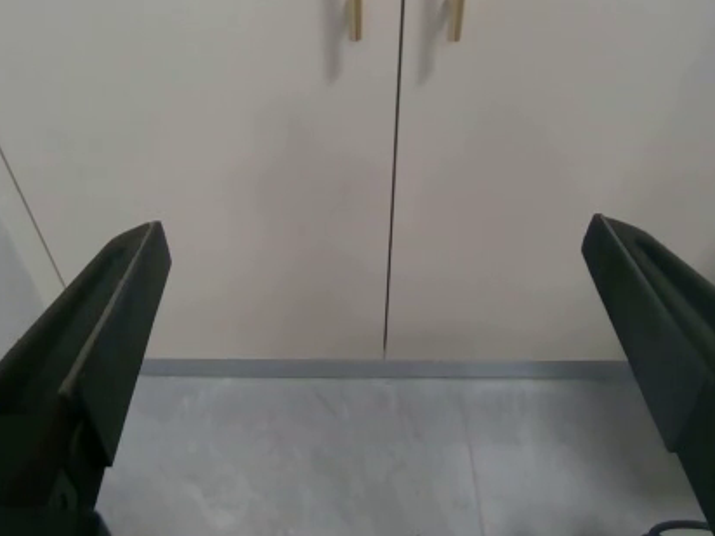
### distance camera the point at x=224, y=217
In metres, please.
It's about 0.636 metres away.

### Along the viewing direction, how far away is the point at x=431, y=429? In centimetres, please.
About 87.9 centimetres from the camera.

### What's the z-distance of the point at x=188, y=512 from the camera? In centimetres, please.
About 78.0 centimetres.

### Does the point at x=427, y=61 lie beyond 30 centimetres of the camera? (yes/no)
yes

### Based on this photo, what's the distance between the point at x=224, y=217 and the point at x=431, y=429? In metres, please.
Best guess: 0.471 metres.

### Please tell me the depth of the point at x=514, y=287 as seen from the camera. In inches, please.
The depth is 28.9 inches.

